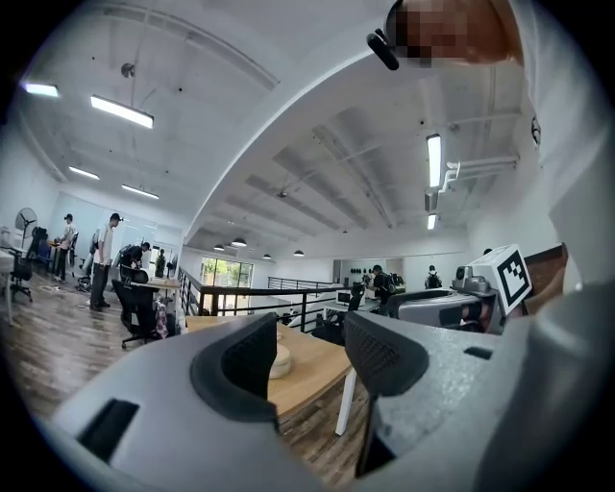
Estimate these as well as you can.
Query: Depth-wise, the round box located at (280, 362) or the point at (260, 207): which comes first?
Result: round box located at (280, 362)
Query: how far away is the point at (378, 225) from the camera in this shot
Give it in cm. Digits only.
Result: 601.7
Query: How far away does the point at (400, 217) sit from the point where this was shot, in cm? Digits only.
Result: 468.1
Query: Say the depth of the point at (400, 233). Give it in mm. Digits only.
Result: 5279
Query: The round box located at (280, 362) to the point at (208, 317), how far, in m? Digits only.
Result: 1.052
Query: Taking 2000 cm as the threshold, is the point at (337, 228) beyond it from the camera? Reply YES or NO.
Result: NO
